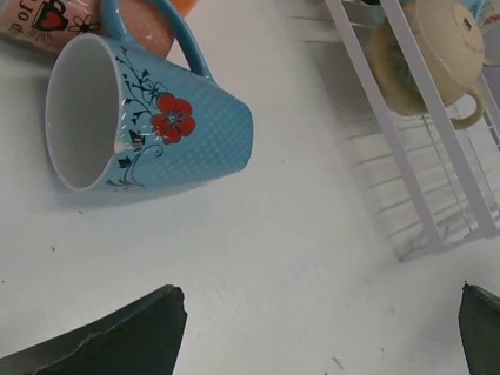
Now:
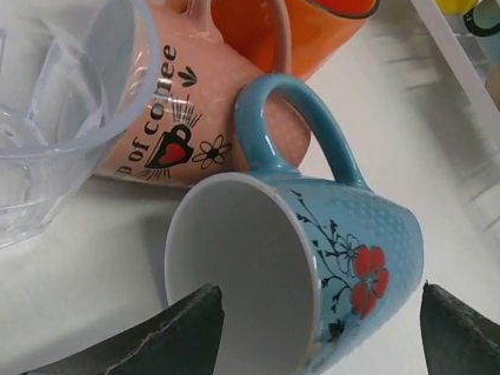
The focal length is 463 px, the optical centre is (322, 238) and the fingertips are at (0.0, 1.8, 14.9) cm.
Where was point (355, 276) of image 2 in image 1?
[157, 109]
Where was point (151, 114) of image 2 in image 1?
out of view
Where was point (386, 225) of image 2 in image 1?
[204, 95]
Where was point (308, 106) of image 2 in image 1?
[165, 10]
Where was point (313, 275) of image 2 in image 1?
[120, 95]
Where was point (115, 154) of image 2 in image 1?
[7, 12]
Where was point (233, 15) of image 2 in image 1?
out of view
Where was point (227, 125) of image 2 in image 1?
[95, 8]
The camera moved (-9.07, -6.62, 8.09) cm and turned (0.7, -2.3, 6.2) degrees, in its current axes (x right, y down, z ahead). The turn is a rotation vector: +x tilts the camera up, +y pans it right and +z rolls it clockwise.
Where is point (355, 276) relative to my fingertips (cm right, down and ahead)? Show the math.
Match in image 1: (157, 109)
Lens distortion: small
Without the rotation = (157, 109) rotated by (-0.7, 2.3, -6.2) degrees = (166, 134)
Parallax in x = 166 - 355 = -189 px
Pixels from centre = 166 - 322 = -156 px
Depth = (focal length * move right - pixels from centre * move ahead) / parallax = (463 * (-9.07) - (-156) * 8.09) / (-189) = (-4199.41 - (-1262.04)) / (-189) = -2937.37 / (-189) = 15.5 cm
Right of the camera = (x - centre x) * depth / focal length = (355 - 322) * 15.5 / 463 = 1.1 cm
Down from the camera = (y - centre y) * depth / focal length = (276 - 238) * 15.5 / 463 = 1.3 cm
Offset = (right, down, depth) - fingertips = (1.1, 1.3, 15.5) - (0.0, 1.8, 14.9) = (1.1, -0.5, 0.6) cm
Between the fingers? maybe
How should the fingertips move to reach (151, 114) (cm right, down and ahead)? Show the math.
Match in image 1: out of view, so can't triangulate
Estimated depth ~ 15.3 cm
Right of the camera = (x - centre x) * depth / focal length = (151 - 322) * 15.3 / 463 = -5.7 cm
Down from the camera = (y - centre y) * depth / focal length = (114 - 238) * 15.3 / 463 = -4.1 cm
Offset = (right, down, depth) - fingertips = (-5.7, -4.1, 15.3) - (0.0, 1.8, 14.9) = (-5.7, -5.9, 0.4) cm
Between the fingers? no
